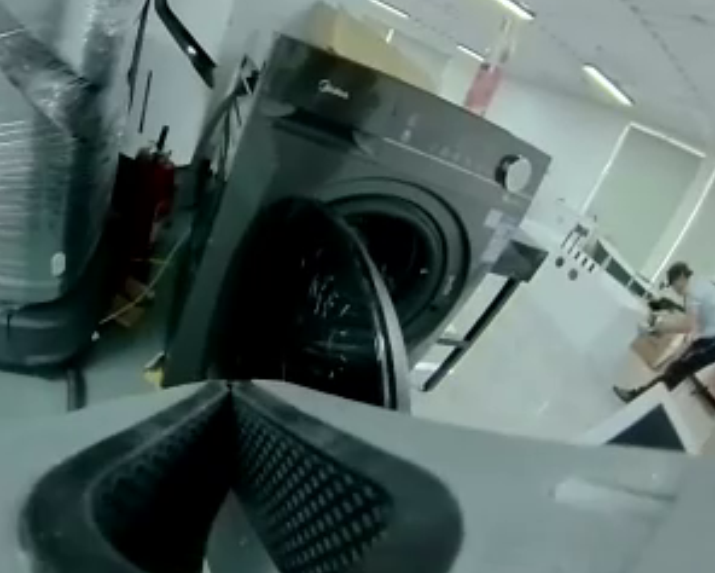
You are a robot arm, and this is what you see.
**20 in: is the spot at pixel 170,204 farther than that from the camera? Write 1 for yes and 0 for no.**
1

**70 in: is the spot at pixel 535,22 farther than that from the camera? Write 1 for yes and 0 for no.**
1

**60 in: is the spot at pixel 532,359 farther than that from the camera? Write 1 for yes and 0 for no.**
1

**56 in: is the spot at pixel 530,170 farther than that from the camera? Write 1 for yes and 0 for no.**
0

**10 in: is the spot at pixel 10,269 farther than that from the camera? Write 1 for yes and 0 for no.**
1

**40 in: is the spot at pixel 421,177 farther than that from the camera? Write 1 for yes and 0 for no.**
0

